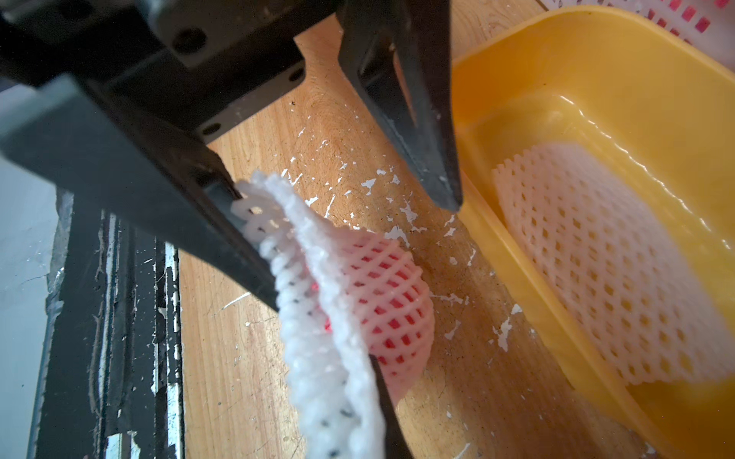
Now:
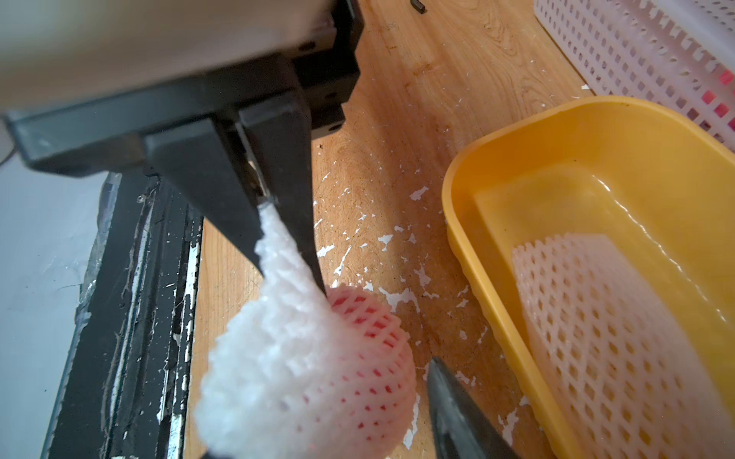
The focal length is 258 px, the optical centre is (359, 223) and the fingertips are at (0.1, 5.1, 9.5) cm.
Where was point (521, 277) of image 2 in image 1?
[503, 193]
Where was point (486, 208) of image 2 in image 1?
[466, 140]
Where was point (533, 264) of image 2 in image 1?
[513, 176]
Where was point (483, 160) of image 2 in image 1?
[457, 85]
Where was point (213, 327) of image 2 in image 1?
[201, 294]
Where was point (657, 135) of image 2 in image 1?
[618, 40]
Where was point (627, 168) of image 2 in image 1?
[592, 81]
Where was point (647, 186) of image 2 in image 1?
[610, 95]
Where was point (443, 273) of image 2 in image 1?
[429, 207]
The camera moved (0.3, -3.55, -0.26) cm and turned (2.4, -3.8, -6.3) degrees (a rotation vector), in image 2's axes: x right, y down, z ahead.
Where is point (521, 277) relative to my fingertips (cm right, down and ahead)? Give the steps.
In image 1: (503, 193)
Lens distortion: small, but non-square pixels can throw off triangulation
Depth ≈ 18.0 cm
Right of the camera ≈ 11.3 cm
Down from the camera ≈ 3.5 cm
Offset = (right, down, depth) − fingertips = (11.3, 3.5, 18.0) − (0.1, 5.1, 9.5) = (11.2, -1.6, 8.5) cm
Between the fingers? no
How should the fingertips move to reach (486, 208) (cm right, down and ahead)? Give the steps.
In image 1: (466, 140)
Lens distortion: small, but non-square pixels can throw off triangulation
Depth ≈ 22.7 cm
Right of the camera = (x − centre x) × depth / focal length = (486 − 359) × 22.7 / 258 = 11.2 cm
Down from the camera = (y − centre y) × depth / focal length = (208 − 223) × 22.7 / 258 = -1.3 cm
Offset = (right, down, depth) − fingertips = (11.2, -1.3, 22.7) − (0.1, 5.1, 9.5) = (11.1, -6.4, 13.2) cm
Between the fingers? no
